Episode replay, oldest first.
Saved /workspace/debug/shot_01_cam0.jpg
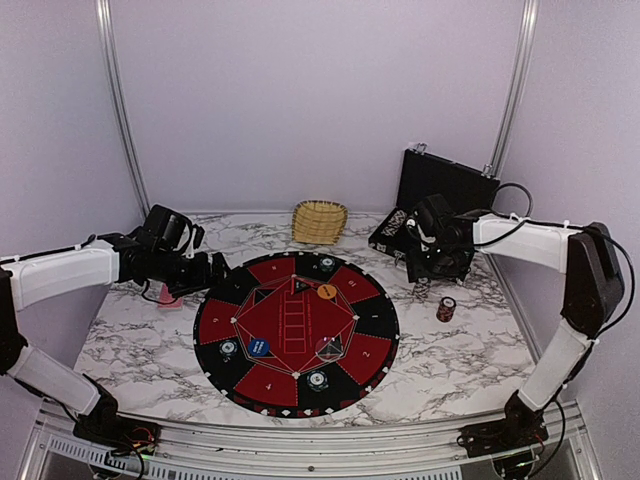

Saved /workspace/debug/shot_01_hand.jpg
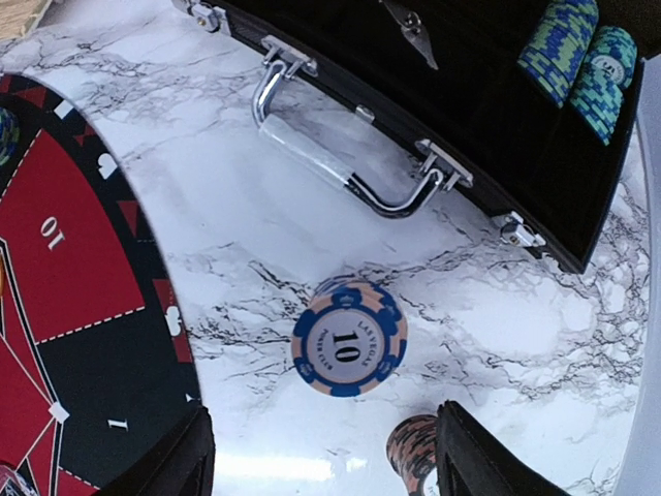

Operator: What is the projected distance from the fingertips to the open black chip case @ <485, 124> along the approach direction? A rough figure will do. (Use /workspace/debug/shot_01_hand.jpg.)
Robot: 12 centimetres
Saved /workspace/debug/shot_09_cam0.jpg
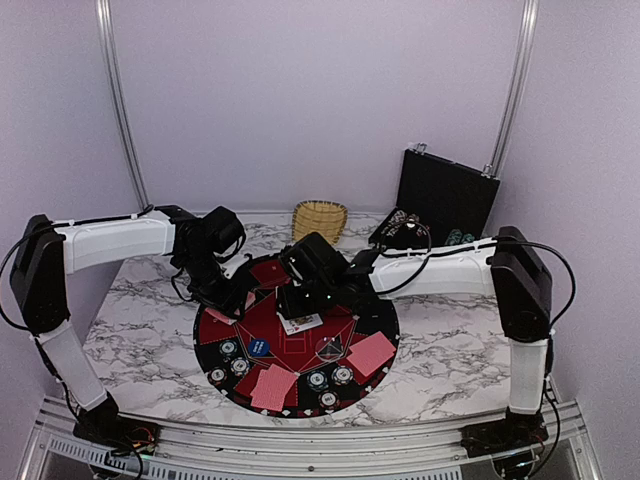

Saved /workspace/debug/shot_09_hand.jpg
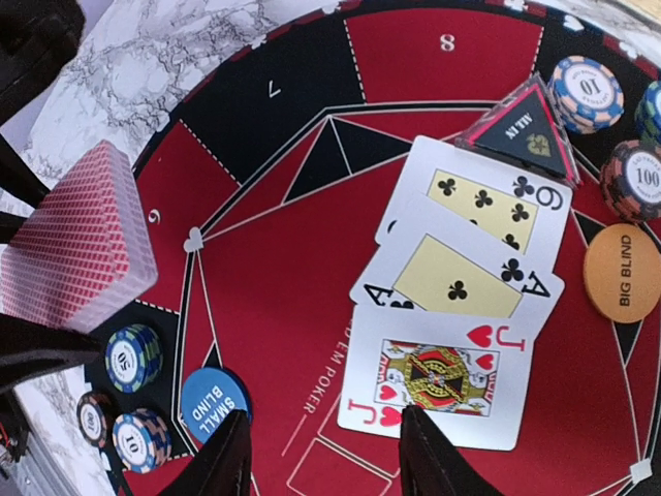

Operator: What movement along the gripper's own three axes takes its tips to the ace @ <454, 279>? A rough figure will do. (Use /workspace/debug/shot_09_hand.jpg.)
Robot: 6 centimetres to the right, 0 centimetres up and 7 centimetres forward
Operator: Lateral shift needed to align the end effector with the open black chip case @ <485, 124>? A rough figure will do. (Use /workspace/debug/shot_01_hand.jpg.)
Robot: 9 centimetres to the right
